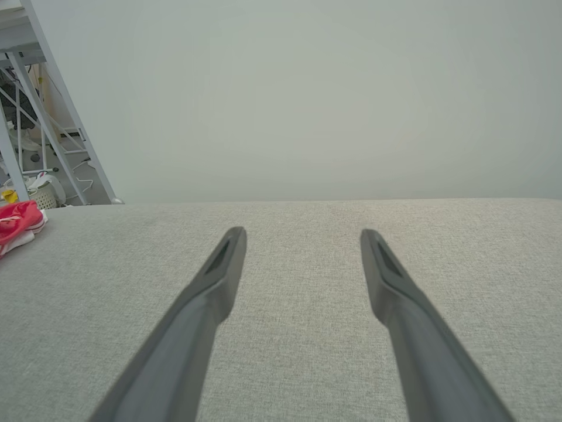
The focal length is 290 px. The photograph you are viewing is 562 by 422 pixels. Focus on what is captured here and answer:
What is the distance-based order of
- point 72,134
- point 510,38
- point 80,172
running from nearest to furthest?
point 510,38 → point 80,172 → point 72,134

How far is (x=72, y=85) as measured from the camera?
0.665 m

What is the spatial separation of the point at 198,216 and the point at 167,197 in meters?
0.384

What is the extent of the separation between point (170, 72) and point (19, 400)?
56.5cm

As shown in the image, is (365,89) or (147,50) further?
(147,50)

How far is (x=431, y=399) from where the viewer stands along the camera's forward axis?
0.055 meters

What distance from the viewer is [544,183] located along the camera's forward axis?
1.714ft

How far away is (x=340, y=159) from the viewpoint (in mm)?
592

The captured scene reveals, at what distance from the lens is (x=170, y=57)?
57.3 cm

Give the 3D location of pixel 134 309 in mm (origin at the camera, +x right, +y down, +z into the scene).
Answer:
(-139, 94, 278)

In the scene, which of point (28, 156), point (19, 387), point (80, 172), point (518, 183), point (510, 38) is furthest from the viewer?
point (28, 156)

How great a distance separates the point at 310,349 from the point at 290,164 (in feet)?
1.495

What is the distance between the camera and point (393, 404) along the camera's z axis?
0.597 ft

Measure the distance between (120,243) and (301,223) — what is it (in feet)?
0.777

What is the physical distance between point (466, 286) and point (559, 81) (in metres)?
0.436

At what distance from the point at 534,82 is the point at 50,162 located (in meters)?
2.499

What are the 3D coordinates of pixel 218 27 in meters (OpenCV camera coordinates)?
(-0.113, -0.333, 0.522)

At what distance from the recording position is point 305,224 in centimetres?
37.6

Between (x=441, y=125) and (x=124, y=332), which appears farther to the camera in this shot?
(x=441, y=125)

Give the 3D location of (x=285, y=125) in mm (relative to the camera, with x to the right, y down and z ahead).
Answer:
(10, -173, 585)

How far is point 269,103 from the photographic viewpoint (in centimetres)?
56.9

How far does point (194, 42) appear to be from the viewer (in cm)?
54.7
